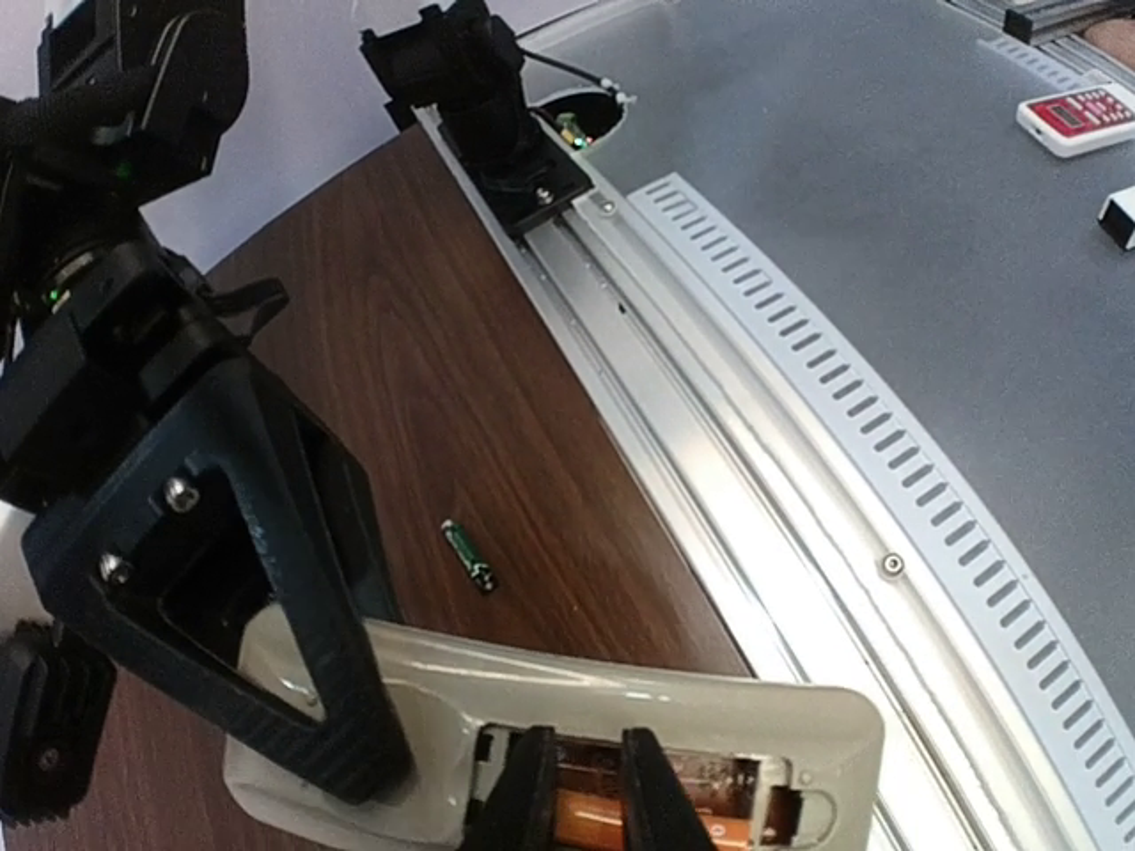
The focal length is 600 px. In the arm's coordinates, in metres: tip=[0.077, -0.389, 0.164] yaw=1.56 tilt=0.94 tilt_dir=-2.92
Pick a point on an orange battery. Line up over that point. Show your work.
Orange battery: pixel (589, 819)
Spot straight below the gripper: (591, 751)
Offset right in the image ≈ -0.001 m
Offset up in the image ≈ -0.012 m
Image right, in the arm's axes = (cos(yaw), sin(yaw)) = (cos(1.56), sin(1.56)) = (0.011, 1.000)
Image up, in the arm's axes = (-sin(yaw), cos(yaw)) = (-1.000, 0.011)
Move = offset right · image right + offset up · image up = -0.001 · (0.011, 1.000) + (-0.012) · (-1.000, 0.011) = (0.012, -0.001) m
New position = tip + move = (0.077, -0.389) + (0.012, -0.001) = (0.089, -0.390) m
Distance to move = √(0.012² + (-0.001)²) = 0.012 m
Lined up already (within 0.02 m)? 0.012 < 0.02, so yes
